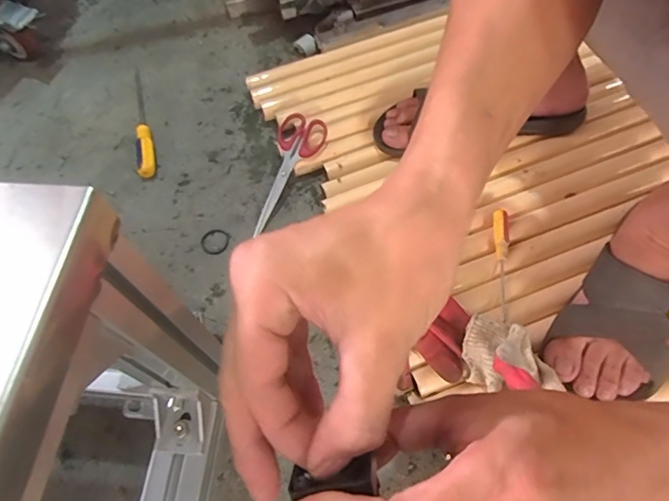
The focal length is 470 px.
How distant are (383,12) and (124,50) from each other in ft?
1.403

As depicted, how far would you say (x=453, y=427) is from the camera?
0.622 ft

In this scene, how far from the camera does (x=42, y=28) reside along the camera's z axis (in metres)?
0.779

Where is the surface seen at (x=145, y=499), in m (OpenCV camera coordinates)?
(-0.132, 0.174, 0.325)

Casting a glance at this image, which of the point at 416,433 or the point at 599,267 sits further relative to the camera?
the point at 599,267

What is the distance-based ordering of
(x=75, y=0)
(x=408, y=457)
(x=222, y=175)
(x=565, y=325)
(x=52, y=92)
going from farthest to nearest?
1. (x=75, y=0)
2. (x=52, y=92)
3. (x=222, y=175)
4. (x=565, y=325)
5. (x=408, y=457)

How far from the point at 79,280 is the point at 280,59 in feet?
2.133

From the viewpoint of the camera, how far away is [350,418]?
0.163 m

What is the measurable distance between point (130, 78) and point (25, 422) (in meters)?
0.699

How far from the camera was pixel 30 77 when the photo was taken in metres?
0.739

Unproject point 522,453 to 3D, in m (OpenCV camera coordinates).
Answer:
(0.061, 0.066, 0.151)

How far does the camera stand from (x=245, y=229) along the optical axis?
0.587m

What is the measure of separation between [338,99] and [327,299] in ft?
1.782

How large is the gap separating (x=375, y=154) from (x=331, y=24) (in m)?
0.275

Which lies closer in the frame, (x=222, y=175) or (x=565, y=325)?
(x=565, y=325)

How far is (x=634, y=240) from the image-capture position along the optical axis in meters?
0.428

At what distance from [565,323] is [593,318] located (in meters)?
0.024

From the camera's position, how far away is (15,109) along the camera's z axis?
70.1cm

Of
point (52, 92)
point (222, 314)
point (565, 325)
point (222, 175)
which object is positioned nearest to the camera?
point (565, 325)

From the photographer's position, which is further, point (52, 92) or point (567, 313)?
point (52, 92)

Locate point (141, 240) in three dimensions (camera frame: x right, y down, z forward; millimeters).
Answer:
(-243, -13, 585)

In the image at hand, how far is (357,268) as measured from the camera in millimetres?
168

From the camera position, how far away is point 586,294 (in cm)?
43.2
